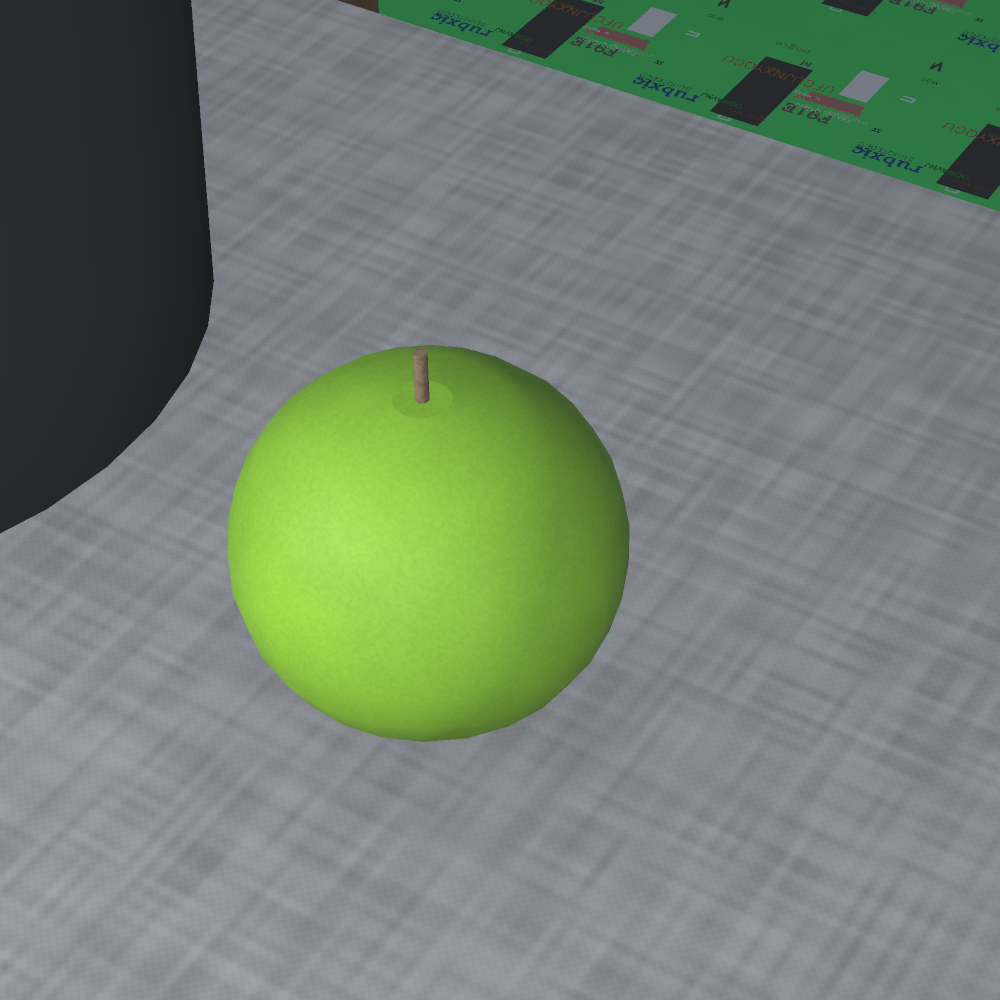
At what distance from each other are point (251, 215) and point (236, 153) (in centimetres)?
2.7

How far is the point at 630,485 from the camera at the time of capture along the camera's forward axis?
502 mm

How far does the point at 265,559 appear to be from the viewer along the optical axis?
418 millimetres

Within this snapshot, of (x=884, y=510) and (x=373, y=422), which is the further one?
(x=884, y=510)

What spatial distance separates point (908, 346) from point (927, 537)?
62 mm

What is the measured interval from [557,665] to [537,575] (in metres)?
0.020

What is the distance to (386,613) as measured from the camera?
0.407 meters

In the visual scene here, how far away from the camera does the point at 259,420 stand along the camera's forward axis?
0.519 m

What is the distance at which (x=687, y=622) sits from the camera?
1.548 ft

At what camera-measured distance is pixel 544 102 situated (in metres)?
0.611

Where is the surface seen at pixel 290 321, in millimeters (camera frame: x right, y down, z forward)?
(-46, -40, 545)

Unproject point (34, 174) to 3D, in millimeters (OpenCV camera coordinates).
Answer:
(-86, -60, 453)

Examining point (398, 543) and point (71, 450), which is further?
point (71, 450)

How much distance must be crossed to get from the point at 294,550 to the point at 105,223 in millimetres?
99

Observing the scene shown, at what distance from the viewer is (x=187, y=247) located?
0.518m

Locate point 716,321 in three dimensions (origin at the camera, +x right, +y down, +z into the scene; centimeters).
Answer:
(4.8, -3.9, 54.3)

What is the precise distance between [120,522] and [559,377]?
10.0 cm

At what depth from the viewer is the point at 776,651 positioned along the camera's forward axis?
46.5 centimetres

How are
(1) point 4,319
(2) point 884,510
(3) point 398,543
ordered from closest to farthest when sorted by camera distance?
(3) point 398,543 → (1) point 4,319 → (2) point 884,510

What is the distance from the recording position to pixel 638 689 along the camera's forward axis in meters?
0.458

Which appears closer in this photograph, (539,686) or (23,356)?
(539,686)

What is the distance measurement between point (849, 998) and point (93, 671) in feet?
0.508

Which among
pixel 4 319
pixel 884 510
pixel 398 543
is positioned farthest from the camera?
pixel 884 510
